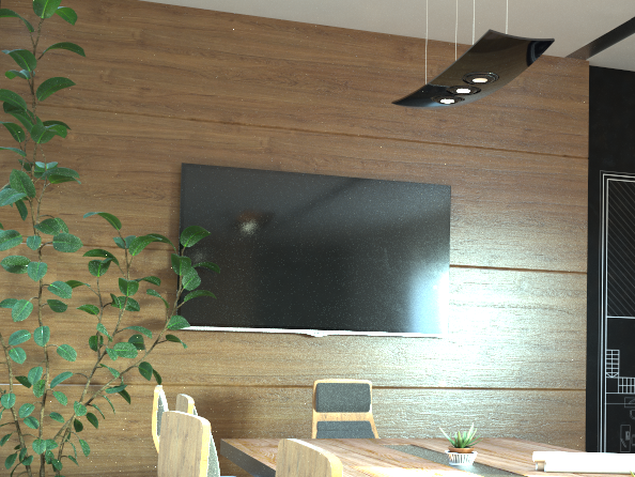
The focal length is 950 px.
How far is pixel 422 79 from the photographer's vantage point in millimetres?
7317

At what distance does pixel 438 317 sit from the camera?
7069 mm

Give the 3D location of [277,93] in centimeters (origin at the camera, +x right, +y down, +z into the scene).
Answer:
(-29, -105, 701)

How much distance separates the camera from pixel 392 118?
7.22 metres

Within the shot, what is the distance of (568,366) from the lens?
24.2 ft

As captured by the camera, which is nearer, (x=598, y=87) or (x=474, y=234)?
(x=474, y=234)

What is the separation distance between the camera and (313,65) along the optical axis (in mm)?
7102

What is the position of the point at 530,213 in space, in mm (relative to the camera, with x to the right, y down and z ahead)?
(1687, -199, 7437)

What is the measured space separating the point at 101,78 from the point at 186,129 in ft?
2.18

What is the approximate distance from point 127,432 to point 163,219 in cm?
148

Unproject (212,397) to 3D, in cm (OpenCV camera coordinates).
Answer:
(-74, 111, 664)

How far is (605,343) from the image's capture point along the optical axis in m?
7.60

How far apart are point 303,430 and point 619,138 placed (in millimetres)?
3594

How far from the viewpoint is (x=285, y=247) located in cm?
682

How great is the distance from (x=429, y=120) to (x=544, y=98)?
3.36 feet

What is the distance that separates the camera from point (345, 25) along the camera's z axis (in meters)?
7.13

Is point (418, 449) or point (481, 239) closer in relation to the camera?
point (418, 449)

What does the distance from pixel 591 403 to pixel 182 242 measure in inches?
140

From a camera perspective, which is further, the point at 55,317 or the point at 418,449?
the point at 55,317

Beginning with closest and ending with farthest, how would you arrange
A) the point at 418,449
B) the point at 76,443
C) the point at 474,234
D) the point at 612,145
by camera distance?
the point at 418,449, the point at 76,443, the point at 474,234, the point at 612,145

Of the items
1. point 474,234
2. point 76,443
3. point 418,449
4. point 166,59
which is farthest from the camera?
point 474,234

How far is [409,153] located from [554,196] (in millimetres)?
1258

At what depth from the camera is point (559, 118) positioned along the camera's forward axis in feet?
24.9
